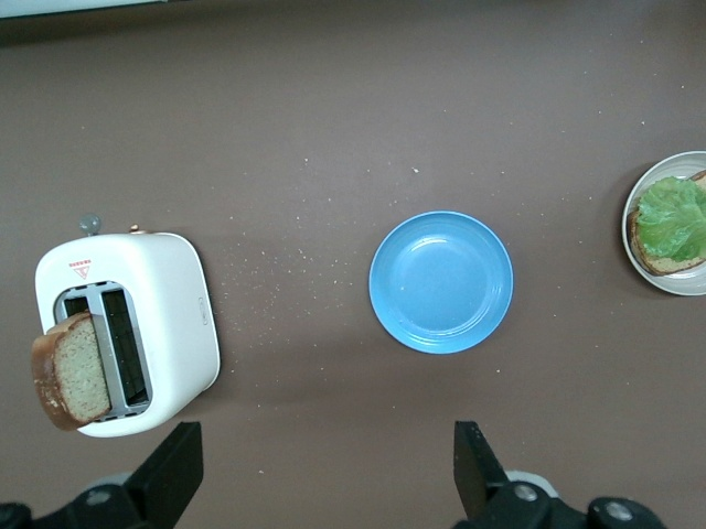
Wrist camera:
Which one is more distant from the lens: the surface at (164, 373) or the surface at (373, 410)?
The surface at (373, 410)
Give me the range from the camera to the surface at (45, 141). In centimetres, please. Roughly is fine.
60 cm
What is the distance between the surface at (164, 373) and the surface at (373, 410), measured point to point, in centimetres? Roughly is fine.
30 cm
